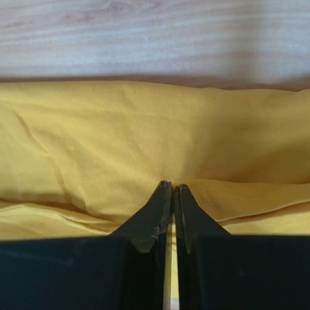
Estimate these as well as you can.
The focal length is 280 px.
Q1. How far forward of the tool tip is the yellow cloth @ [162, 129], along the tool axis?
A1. roughly 1.8 inches

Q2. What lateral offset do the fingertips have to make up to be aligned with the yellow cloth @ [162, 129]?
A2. left: 0.3 inches

